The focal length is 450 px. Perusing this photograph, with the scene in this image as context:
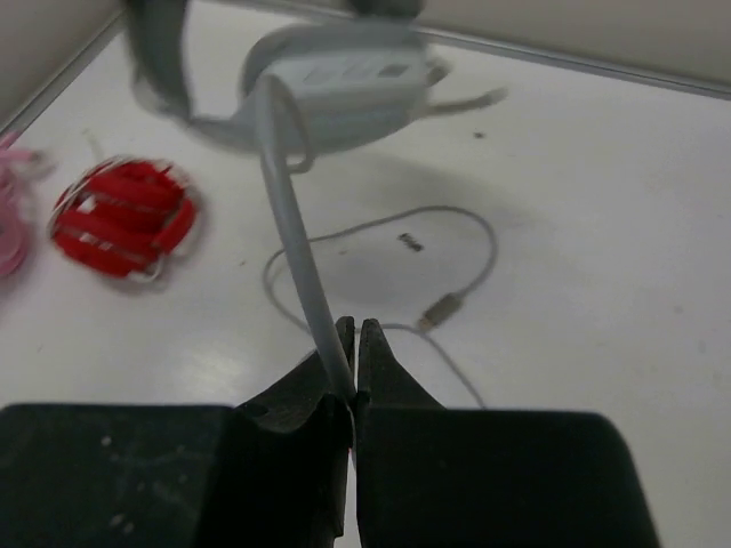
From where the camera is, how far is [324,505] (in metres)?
0.06

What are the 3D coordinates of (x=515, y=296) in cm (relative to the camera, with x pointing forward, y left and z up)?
(43.6, -13.6, -2.5)

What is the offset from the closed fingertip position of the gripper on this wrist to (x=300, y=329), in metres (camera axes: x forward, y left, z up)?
(0.286, 0.066, -0.038)

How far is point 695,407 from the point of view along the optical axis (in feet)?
1.24

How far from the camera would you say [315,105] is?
253 millimetres

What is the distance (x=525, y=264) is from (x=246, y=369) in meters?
0.29

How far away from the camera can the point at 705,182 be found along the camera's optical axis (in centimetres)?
48.1

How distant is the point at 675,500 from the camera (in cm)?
34.8

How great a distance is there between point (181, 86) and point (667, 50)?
57.5 cm

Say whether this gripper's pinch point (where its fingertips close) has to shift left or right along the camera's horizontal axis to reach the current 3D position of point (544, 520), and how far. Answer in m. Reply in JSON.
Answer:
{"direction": "right", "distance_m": 0.017}

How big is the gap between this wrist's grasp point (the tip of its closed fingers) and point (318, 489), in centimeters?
9.2

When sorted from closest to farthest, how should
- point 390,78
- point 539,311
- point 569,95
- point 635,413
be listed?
point 390,78
point 635,413
point 539,311
point 569,95

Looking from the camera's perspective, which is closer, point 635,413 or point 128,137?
point 635,413

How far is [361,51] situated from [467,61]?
0.40 meters

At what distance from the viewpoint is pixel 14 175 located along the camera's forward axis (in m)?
0.54

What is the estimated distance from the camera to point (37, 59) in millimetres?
657

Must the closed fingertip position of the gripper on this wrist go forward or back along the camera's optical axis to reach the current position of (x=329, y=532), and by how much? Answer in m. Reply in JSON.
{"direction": "back", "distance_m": 0.071}

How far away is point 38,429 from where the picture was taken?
32 mm

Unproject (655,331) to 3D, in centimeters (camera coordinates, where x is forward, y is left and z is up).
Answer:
(41.0, -25.8, -5.6)

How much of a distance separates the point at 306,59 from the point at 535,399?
0.32 meters

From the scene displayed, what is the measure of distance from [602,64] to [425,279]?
0.39m

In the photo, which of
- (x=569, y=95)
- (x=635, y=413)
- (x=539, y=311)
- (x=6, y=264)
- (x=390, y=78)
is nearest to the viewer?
(x=390, y=78)

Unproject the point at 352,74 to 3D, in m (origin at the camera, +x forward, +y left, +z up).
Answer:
(0.248, 0.013, 0.109)

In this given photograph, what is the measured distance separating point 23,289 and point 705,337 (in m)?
0.69

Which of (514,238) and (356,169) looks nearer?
(514,238)

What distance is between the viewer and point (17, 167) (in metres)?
0.56

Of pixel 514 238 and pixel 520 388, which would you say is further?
pixel 514 238
